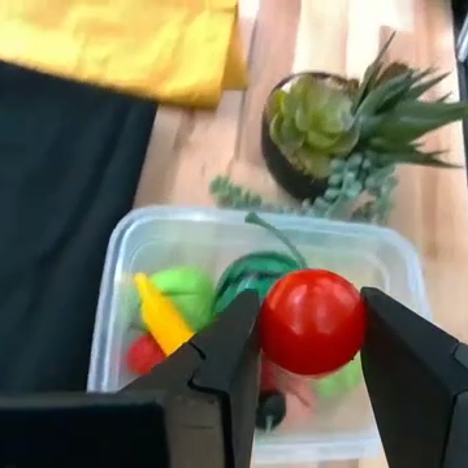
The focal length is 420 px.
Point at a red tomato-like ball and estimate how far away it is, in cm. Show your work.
Pixel: (315, 313)
Edges: (313, 269), (313, 375)
Span in pixels = 375 - 269 = 106 px
True span ≈ 2.3 cm
Depth = focal length · true span / span in pixels = 420 · 2.3 / 106 = 9.1 cm
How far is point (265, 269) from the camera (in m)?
0.23
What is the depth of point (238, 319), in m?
0.09
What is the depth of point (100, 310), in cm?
19.5
